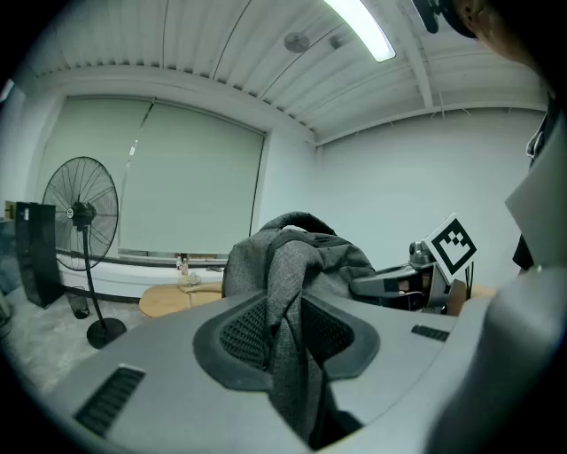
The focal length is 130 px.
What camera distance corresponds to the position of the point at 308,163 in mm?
2725

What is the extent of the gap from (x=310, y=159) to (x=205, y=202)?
7.488 feet

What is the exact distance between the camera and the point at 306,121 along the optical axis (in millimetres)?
2329

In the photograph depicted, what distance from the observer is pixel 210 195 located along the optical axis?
182.5 cm

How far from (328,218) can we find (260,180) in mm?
1466

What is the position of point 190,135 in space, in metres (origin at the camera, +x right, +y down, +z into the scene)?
(-1.410, -1.353, 1.522)

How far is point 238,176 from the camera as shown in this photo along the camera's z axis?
207.7cm

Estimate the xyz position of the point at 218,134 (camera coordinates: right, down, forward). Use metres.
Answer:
(-1.069, -1.478, 1.783)

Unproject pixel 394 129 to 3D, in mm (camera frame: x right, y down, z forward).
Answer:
(1876, -1644, 1606)

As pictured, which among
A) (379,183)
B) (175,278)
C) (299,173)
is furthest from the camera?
(299,173)

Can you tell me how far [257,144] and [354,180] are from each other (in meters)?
1.90

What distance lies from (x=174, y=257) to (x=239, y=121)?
8.577 ft

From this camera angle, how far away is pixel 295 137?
2.47 metres

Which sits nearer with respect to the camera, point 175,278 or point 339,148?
point 175,278

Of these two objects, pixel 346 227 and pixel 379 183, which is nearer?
pixel 379 183

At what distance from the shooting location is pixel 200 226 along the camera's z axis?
1769 mm

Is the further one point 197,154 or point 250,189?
point 250,189

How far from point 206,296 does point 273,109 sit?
294.3 cm

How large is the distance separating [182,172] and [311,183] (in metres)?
2.37

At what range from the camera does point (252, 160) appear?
2201 mm

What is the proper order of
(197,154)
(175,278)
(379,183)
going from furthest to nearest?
(379,183), (197,154), (175,278)

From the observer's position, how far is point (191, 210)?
1677mm

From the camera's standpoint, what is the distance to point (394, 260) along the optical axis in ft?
5.28
